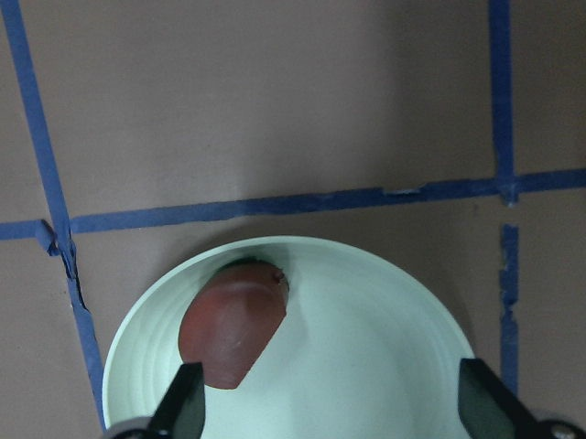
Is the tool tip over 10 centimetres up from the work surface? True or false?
False.
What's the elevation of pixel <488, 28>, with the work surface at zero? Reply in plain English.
Its height is 0 centimetres.
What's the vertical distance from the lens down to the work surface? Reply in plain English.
The camera is at 22 centimetres.
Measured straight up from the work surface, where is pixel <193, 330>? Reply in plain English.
Its height is 5 centimetres.
